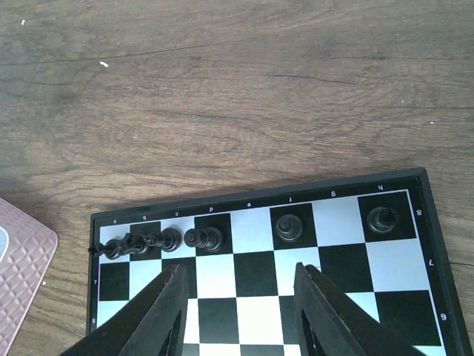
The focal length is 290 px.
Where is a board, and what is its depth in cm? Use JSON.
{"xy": [394, 272], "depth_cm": 18.6}
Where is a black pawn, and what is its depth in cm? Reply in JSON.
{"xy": [289, 226], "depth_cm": 20.6}
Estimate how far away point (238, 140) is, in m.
0.260
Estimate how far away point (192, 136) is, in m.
0.276
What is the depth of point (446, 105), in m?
0.213
